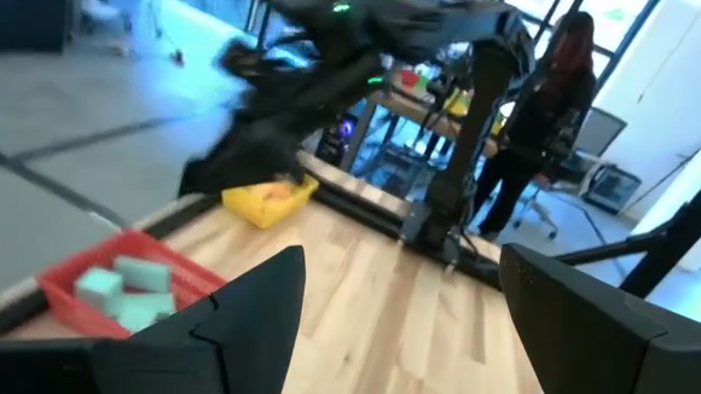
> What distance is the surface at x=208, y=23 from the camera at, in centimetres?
509.3 cm
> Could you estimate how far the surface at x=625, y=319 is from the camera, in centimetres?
6.2 cm
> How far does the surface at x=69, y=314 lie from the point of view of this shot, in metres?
0.381 m
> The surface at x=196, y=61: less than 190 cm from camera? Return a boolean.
False
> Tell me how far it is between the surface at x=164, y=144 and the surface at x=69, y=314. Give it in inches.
93.8 in
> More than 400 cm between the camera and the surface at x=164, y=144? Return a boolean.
False
